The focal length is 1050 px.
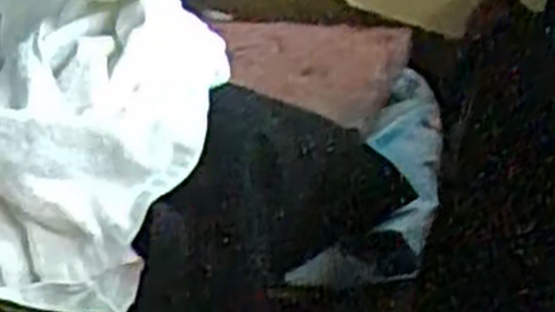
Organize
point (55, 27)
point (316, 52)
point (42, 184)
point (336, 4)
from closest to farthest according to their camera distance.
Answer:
1. point (42, 184)
2. point (55, 27)
3. point (316, 52)
4. point (336, 4)

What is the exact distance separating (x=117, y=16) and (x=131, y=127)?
0.262ft

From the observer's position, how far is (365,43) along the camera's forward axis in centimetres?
93.3

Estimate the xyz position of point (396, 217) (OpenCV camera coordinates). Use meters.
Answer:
(0.083, 0.043, 0.738)

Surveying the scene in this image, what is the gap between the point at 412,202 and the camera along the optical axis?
747mm

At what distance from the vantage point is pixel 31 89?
671 millimetres

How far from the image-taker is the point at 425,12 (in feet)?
3.535

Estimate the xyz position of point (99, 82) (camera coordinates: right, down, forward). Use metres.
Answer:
(-0.112, -0.047, 0.659)

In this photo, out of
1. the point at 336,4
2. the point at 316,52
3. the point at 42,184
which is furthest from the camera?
the point at 336,4

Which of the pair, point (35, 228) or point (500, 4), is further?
point (500, 4)

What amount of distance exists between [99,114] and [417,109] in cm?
29.8

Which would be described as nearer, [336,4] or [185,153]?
[185,153]

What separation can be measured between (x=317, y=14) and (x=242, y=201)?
16.38 inches

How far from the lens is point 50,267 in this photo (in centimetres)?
64.1

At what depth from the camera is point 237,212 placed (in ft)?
2.196

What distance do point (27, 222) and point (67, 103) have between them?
79mm

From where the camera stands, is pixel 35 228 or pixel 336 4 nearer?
pixel 35 228

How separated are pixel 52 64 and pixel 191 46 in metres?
0.092

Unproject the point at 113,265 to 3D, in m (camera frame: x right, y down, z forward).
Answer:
(-0.100, 0.067, 0.634)

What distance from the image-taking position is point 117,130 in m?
0.647

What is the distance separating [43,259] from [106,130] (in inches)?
3.52

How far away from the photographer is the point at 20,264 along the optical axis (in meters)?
0.643

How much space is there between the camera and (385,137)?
825 mm
